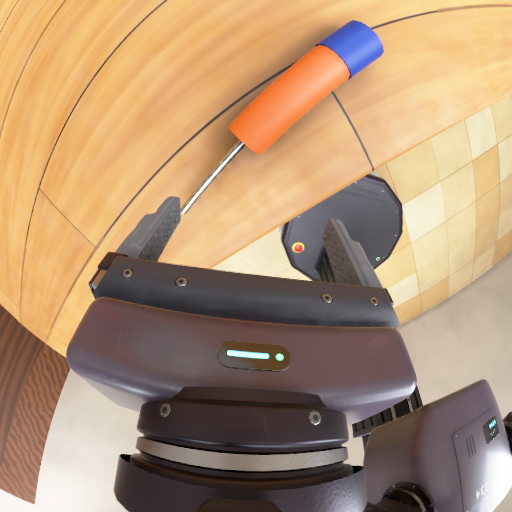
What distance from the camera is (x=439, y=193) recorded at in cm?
90.9

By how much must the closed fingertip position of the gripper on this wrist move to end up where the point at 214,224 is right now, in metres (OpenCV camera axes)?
(-0.043, -0.006, 0.073)

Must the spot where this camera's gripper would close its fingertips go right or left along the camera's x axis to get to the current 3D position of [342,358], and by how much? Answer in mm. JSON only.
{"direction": "right", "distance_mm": 26}

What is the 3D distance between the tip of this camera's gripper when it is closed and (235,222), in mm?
75

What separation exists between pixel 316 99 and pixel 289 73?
28 mm

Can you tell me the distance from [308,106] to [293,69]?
0.03m

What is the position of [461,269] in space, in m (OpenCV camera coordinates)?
(1.673, 0.110, 1.258)

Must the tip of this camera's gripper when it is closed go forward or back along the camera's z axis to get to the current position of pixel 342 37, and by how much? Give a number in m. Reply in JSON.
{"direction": "back", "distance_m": 0.067}

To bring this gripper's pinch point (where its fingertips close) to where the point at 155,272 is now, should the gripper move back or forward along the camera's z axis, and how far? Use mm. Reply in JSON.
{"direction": "back", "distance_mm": 89}

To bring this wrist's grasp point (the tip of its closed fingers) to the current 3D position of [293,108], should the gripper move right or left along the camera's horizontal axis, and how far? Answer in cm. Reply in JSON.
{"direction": "right", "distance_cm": 2.8}

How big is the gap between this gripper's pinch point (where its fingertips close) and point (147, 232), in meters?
0.08

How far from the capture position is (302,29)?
0.11m

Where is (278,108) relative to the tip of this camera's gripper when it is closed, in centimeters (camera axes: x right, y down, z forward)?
(1.7, -7.6, -2.8)

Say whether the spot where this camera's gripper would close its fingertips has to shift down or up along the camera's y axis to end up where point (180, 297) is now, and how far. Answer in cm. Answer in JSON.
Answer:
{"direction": "down", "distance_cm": 4.1}

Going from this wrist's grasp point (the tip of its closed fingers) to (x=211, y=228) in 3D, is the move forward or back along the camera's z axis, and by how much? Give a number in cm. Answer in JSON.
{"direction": "forward", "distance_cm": 7.7}

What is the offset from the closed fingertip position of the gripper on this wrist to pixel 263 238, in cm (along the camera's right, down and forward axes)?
(4.0, -6.1, 96.9)

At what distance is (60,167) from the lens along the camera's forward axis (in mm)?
180

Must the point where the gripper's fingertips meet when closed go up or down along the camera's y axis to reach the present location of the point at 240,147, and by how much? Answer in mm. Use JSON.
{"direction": "up", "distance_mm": 59}

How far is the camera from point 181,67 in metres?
0.14

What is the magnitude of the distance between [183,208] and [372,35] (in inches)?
8.73
